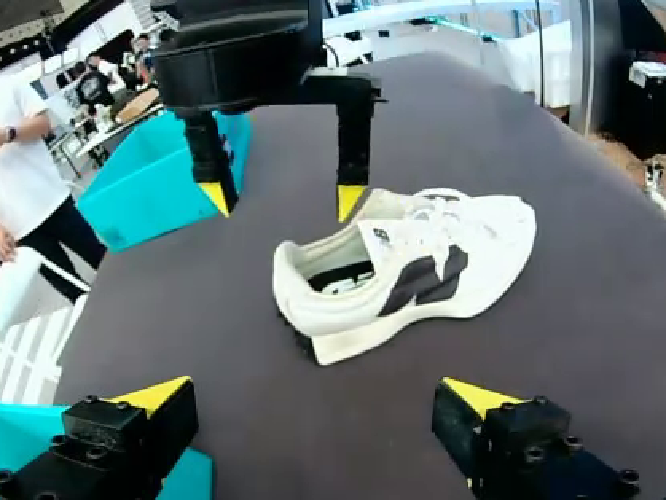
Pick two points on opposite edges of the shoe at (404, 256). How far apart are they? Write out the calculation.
Physical size ≈ 12.8 cm
Edges: (382, 189), (425, 317)
Size in pixels = √((425 - 382)² + (317 - 189)²) = 135 px
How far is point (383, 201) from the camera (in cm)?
30.3
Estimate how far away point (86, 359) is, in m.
0.43
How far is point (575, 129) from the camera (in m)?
1.57
